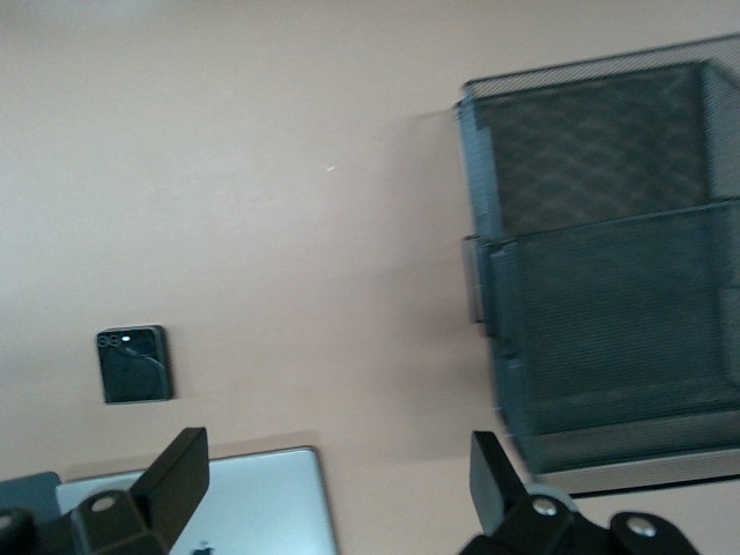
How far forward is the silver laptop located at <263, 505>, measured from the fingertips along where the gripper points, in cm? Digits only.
31.4

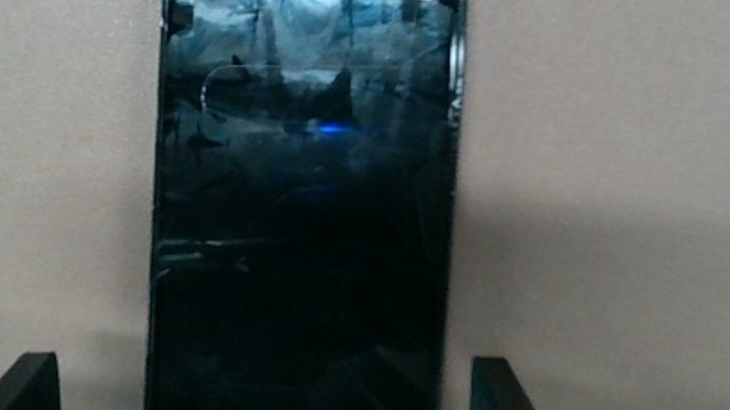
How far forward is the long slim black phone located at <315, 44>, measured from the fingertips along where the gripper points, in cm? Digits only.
0.9

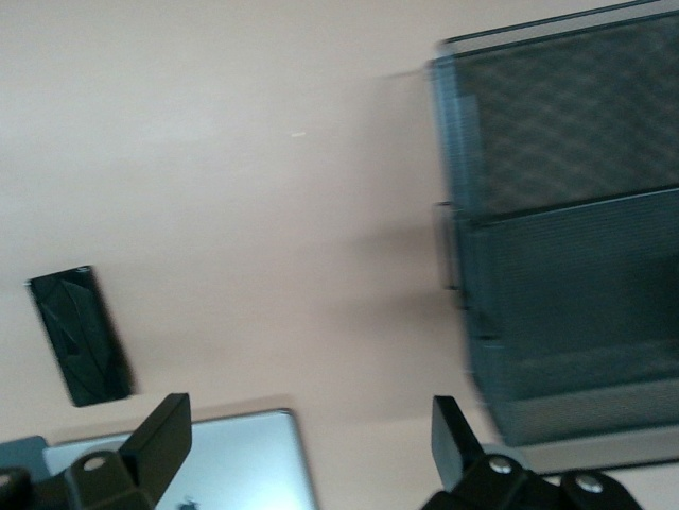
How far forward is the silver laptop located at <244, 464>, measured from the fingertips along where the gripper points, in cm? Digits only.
29.6

